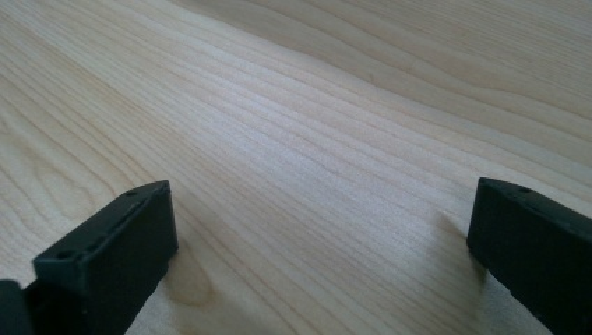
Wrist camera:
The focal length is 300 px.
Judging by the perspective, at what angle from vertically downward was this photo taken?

Roughly 27 degrees

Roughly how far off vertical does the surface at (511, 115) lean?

Roughly 90 degrees

